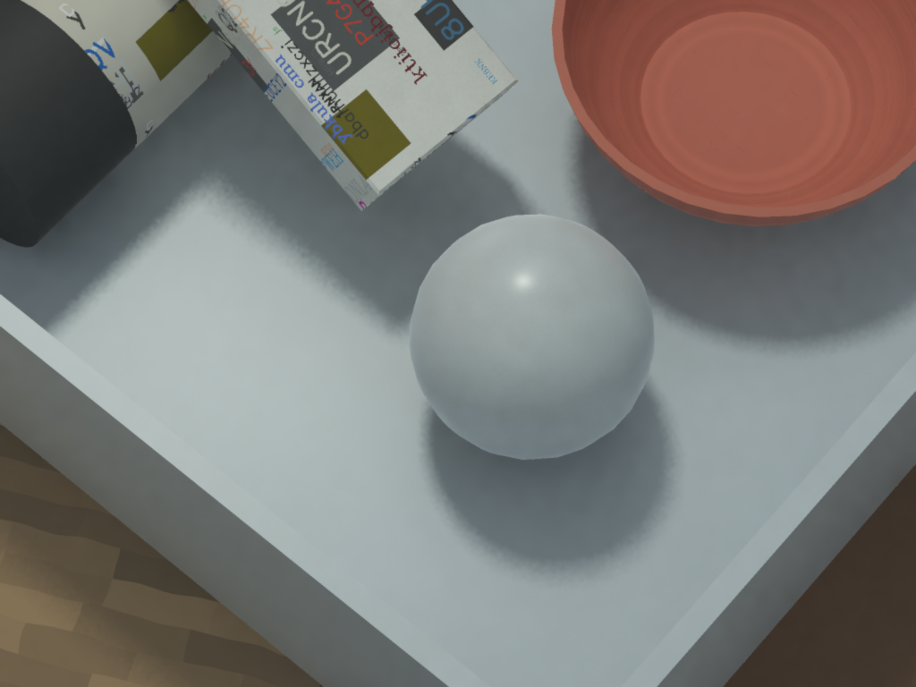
Input: Between the ball seen at column 531, row 336 and the spot at column 301, row 226, how far is it?
Output: Approximately 11.1 centimeters.
Input: How far back from the lens is the ball seen at column 531, row 336?
Output: Approximately 88.3 centimeters.
Input: I want to know how far the spot at column 245, row 339 is from the spot at column 50, row 351.
Output: Approximately 9.4 centimeters.
Input: Depth of the spot at column 166, row 290 from the viewer?
Output: Approximately 95.8 centimeters.
Input: How far apart are the spot at column 540, row 366 and the spot at column 666, row 97 in real space, point to point?
Output: Approximately 13.3 centimeters.
Input: depth from camera for the spot at column 245, row 339
Output: Approximately 95.2 centimeters.
Input: What's the depth to the spot at column 666, row 97?
Output: Approximately 98.5 centimeters.
